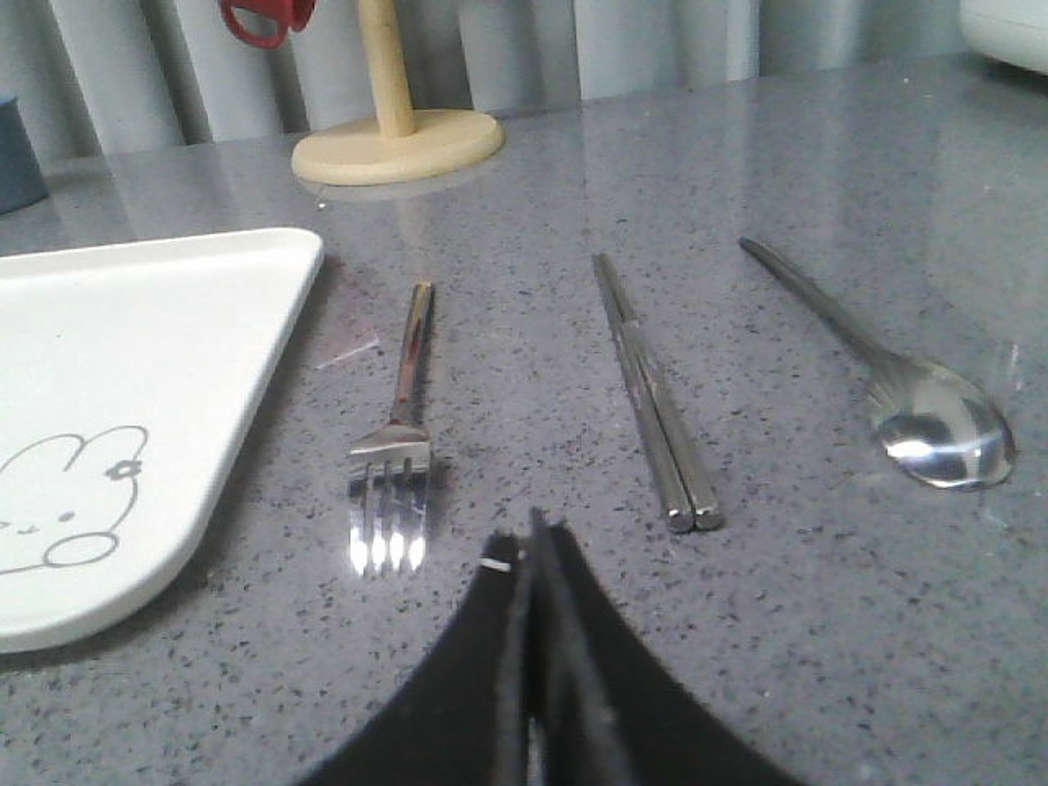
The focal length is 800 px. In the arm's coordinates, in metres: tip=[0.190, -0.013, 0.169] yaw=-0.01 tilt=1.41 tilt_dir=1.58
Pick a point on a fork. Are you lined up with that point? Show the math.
Fork: at (397, 429)
Going straight down, the gripper lands: below the picture
Offset right in the picture ≈ -0.053 m
Offset up in the picture ≈ 0.134 m
Picture right, in the arm's axes = (cos(yaw), sin(yaw)) = (cos(-0.01), sin(-0.01)) = (1.000, -0.010)
Picture up, in the arm's axes = (-sin(yaw), cos(yaw)) = (0.010, 1.000)
Move = offset right × picture right + offset up × picture up = -0.053 × (1.000, -0.010) + 0.134 × (0.010, 1.000) = (-0.052, 0.135) m
New position = tip + move = (0.190, -0.013) + (-0.052, 0.135) = (0.138, 0.122) m
Length of the move = √((-0.052)² + 0.135²) = 0.145 m
Lined up (within 0.02 m)? 0.145 ≥ 0.02, so no
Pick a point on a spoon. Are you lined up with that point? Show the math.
Spoon: at (899, 392)
Going straight down, the gripper lands: below the picture
Offset right in the picture ≈ 0.108 m
Offset up in the picture ≈ 0.136 m
Picture right, in the arm's axes = (cos(yaw), sin(yaw)) = (cos(-0.01), sin(-0.01)) = (1.000, -0.010)
Picture up, in the arm's axes = (-sin(yaw), cos(yaw)) = (0.010, 1.000)
Move = offset right × picture right + offset up × picture up = 0.108 × (1.000, -0.010) + 0.136 × (0.010, 1.000) = (0.109, 0.135) m
New position = tip + move = (0.190, -0.013) + (0.109, 0.135) = (0.299, 0.122) m
Length of the move = √(0.109² + 0.135²) = 0.174 m
Lined up (within 0.02 m)? 0.174 ≥ 0.02, so no
